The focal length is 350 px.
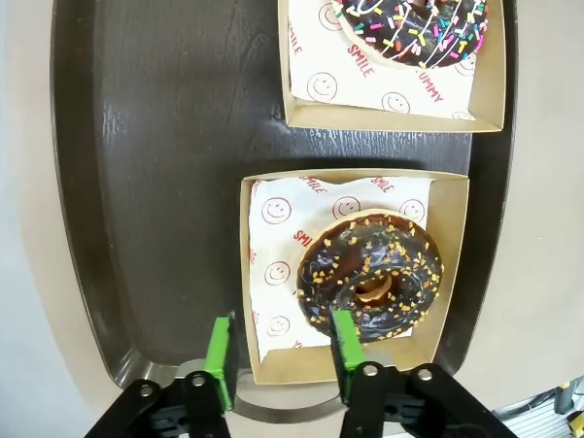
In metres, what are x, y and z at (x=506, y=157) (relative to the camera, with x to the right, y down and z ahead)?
(0.138, -0.039, 0.194)

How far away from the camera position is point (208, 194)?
216 millimetres

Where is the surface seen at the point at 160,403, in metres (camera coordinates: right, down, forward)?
(-0.038, 0.053, 0.087)

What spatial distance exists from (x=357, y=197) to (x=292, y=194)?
1.59 inches

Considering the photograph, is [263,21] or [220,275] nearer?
[263,21]

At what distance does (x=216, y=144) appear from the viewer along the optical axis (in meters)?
0.206

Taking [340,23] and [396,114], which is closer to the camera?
[340,23]

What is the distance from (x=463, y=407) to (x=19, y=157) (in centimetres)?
28.7

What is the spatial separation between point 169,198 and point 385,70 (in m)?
0.156

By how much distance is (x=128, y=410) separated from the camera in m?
0.079

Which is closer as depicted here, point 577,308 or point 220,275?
point 220,275

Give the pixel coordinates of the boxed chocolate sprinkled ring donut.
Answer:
(369, 274)

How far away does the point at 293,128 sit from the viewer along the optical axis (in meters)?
0.205

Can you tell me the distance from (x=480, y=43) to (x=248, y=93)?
14.0 cm

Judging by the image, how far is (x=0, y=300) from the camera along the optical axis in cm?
23.3

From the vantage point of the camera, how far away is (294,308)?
24.1cm

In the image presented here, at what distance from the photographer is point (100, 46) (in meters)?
0.180

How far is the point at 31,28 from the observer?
16.9cm
